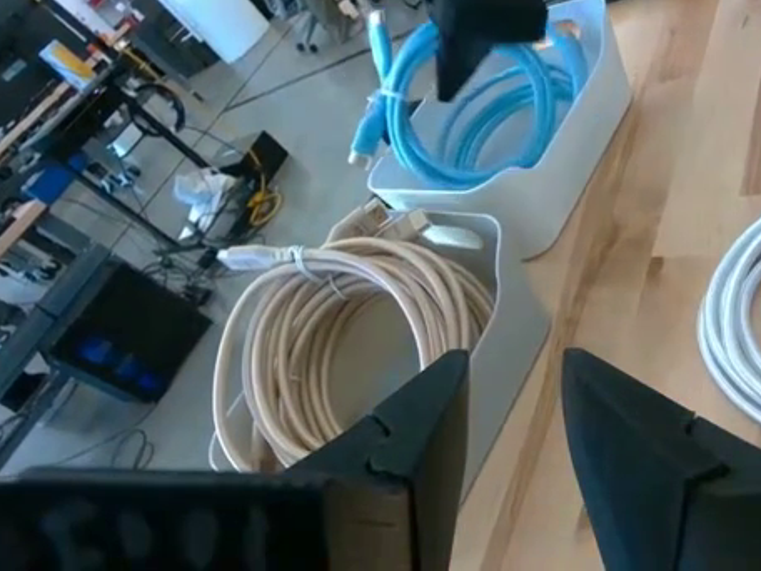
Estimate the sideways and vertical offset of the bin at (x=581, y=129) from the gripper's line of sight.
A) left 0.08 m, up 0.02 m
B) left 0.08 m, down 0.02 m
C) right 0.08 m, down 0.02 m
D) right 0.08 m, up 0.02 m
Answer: D) right 0.08 m, up 0.02 m
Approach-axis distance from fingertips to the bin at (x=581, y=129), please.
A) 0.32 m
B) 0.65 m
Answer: A) 0.32 m
